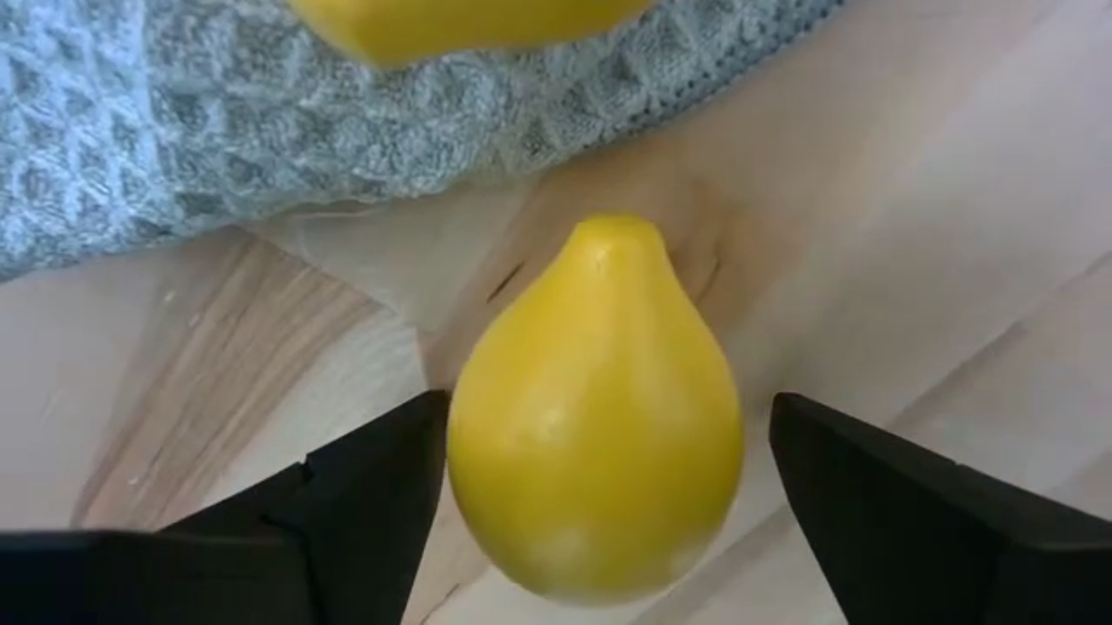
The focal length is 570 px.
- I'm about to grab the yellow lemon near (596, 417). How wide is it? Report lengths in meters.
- 0.049 meters
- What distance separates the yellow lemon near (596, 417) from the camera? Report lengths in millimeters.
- 82 millimeters
